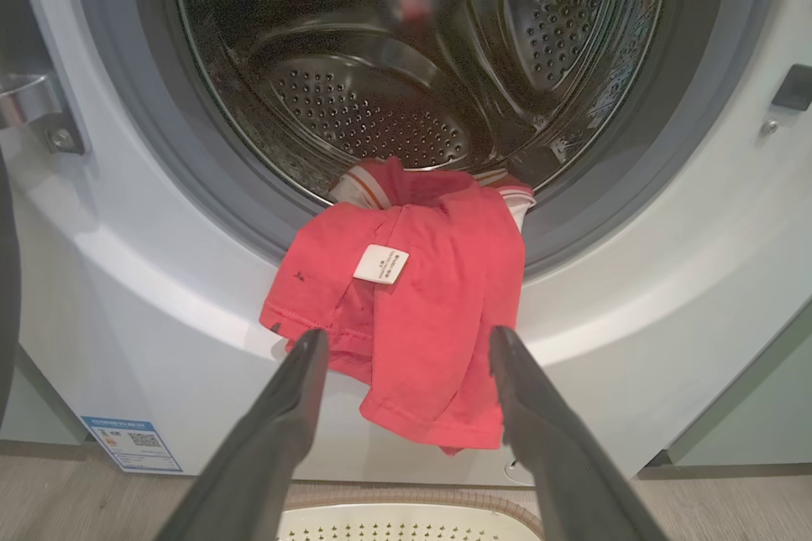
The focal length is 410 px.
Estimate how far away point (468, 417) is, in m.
0.322
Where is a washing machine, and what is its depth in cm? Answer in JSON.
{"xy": [683, 277], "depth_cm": 28.9}
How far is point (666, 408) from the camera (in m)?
0.386
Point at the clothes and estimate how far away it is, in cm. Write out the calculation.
Pixel: (440, 286)
Edges: (274, 280), (515, 323)
Apparent size = √((515 - 274)² + (323 - 280)²) = 245 px
Physical size ≈ 16.7 cm
Depth = focal length · physical size / apparent size = 410 · 16.7 / 245 = 27.9 cm
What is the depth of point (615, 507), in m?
0.060
